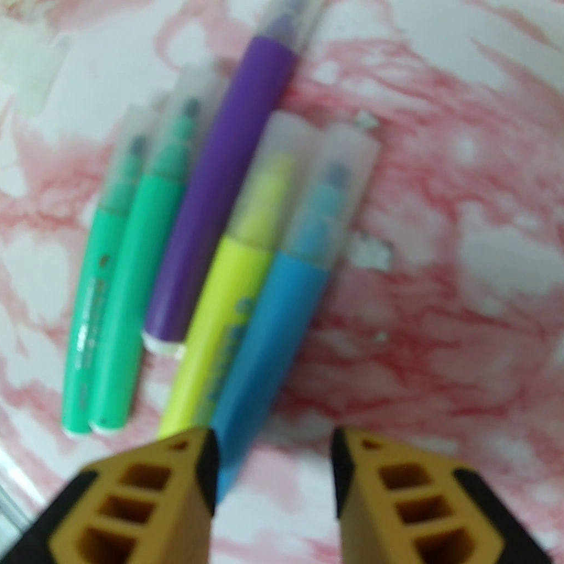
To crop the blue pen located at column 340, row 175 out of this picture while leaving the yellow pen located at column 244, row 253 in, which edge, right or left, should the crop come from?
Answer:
Right
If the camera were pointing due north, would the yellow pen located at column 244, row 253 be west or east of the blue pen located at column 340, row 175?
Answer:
West
